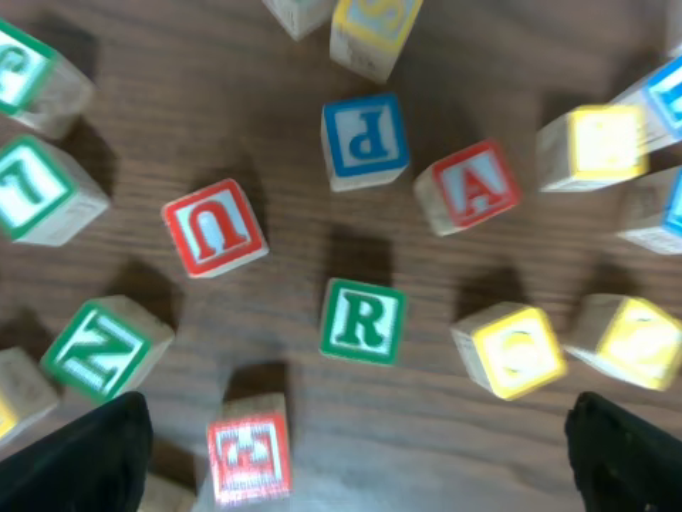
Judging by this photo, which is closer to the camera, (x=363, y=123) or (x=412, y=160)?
(x=363, y=123)

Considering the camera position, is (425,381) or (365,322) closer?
(365,322)

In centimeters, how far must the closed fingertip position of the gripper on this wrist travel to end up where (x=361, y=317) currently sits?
8.5

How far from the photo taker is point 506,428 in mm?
212

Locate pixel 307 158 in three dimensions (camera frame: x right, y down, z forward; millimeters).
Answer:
(-15, -44, 212)

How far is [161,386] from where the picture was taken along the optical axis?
0.664 ft

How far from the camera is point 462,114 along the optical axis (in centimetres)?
21.8

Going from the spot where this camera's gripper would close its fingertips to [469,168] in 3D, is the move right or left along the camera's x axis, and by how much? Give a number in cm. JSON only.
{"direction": "right", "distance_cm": 5.0}

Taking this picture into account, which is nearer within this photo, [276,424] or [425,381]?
[276,424]

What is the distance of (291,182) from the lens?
21.1 cm

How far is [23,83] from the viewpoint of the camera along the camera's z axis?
17.4 centimetres

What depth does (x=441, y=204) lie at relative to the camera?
189mm

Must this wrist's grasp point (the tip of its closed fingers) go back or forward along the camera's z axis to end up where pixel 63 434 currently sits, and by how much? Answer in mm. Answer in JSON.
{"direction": "back", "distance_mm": 20}

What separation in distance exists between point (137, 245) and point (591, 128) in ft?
0.66

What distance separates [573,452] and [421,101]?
168mm

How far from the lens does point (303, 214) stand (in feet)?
0.69

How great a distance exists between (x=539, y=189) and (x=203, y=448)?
0.19 metres

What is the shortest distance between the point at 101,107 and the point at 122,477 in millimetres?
173

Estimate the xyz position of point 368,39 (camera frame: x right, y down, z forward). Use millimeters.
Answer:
(11, -87, 184)

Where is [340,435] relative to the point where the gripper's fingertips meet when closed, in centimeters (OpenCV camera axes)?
(-0.2, 4.7, 11.2)

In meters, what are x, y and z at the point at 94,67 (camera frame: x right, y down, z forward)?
(-0.109, -0.084, 0.207)

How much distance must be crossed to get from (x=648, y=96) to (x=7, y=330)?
0.960 feet

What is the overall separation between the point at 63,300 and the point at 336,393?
125mm

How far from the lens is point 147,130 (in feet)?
0.68

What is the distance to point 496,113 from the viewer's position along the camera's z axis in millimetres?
219
